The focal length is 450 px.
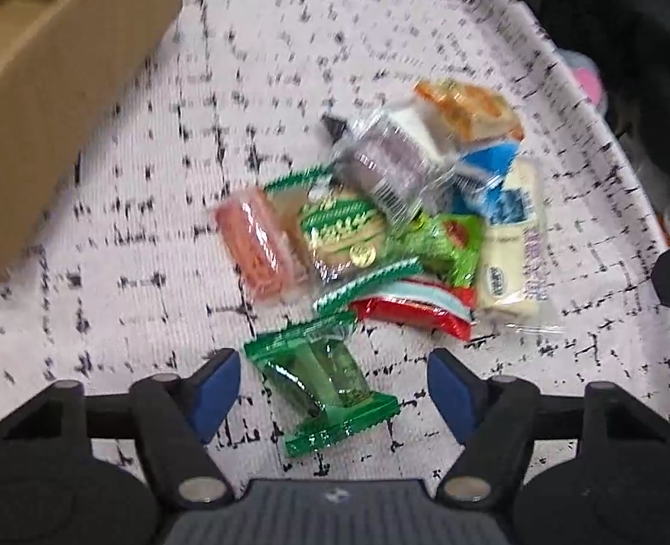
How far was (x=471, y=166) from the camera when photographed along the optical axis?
0.252 m

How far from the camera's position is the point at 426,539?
51 mm

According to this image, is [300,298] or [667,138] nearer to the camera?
[300,298]

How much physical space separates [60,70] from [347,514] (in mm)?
194

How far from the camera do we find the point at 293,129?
0.887ft

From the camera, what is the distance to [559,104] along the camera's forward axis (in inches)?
13.38

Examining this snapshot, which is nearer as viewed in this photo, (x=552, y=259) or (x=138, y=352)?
(x=138, y=352)

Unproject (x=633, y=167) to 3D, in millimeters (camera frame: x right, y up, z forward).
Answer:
(315, 106, 392)

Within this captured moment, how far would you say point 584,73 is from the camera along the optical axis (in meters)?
0.349

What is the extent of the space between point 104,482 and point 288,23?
12.93 inches

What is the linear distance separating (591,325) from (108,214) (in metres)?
0.315

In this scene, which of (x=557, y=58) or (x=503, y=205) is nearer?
(x=503, y=205)

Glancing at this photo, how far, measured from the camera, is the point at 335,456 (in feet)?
0.684

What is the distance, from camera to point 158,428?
0.251 feet

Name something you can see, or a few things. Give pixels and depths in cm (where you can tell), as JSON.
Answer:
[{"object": "clear green packet", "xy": [324, 382]}, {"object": "open cardboard box", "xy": [5, 45]}, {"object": "patterned cloth", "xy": [279, 27], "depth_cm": 29.9}]

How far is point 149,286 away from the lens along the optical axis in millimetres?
207

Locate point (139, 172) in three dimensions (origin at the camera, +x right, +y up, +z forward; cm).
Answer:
(-10.7, 5.4, 22.7)

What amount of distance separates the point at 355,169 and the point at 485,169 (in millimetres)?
77
